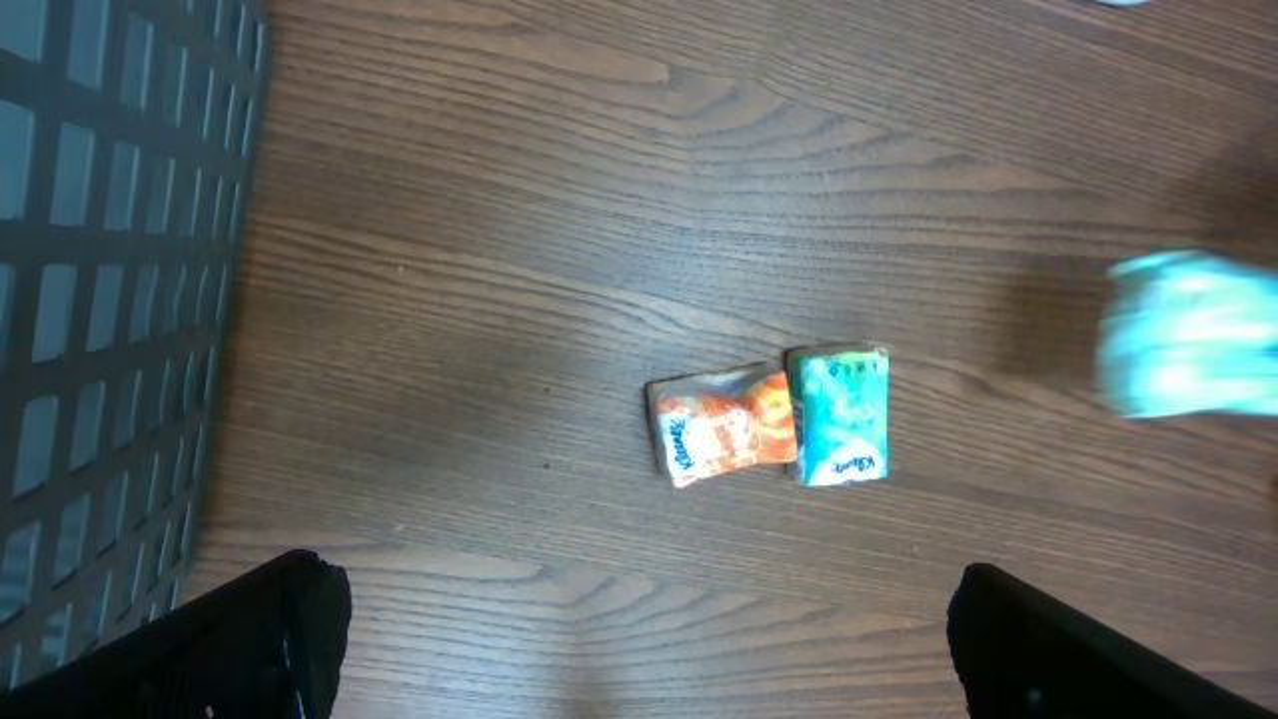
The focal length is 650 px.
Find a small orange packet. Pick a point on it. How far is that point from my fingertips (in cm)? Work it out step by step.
Where the fingertips would meet: pixel (636, 591), depth ≈ 9.5 cm
Small orange packet: pixel (721, 412), depth ≈ 34.1 cm
Forward = object depth - fingertip depth = 34.1 - 9.5 = 24.6 cm
Right of the fingertips ≈ 4.2 cm
Down from the fingertips ≈ -0.7 cm
Total distance = √(forward² + right² + down²) = √(24.6² + 4.2² + (-0.7)²) = 25.0 cm
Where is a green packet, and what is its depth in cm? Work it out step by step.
Location: (835, 372)
Edges: (836, 347), (841, 484)
Size in pixels = √((841 - 836)² + (484 - 347)²) = 137 px
True size ≈ 7.6 cm
Distance = focal length × true size / size in pixels = 650 × 7.6 / 137 = 36.1 cm
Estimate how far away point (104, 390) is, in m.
0.20
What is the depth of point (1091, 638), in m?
0.07
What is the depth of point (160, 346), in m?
0.24
